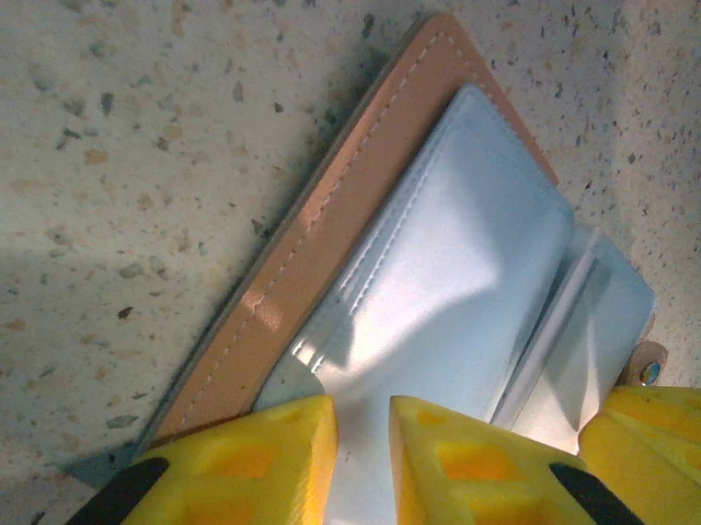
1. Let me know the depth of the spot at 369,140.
7.6 cm
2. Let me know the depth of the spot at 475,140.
8.6 cm
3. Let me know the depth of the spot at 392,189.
8.1 cm
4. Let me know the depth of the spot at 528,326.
11.3 cm
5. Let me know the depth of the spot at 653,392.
14.7 cm
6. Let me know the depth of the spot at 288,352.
8.0 cm
